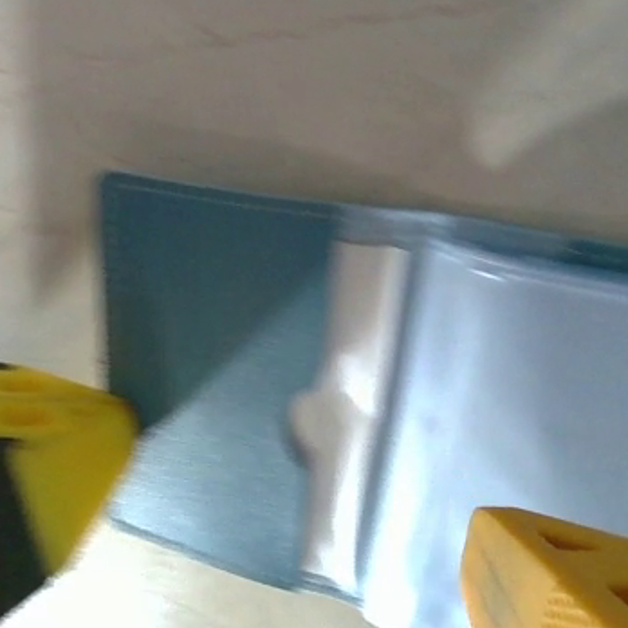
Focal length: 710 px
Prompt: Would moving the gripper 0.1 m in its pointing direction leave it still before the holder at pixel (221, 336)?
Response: no

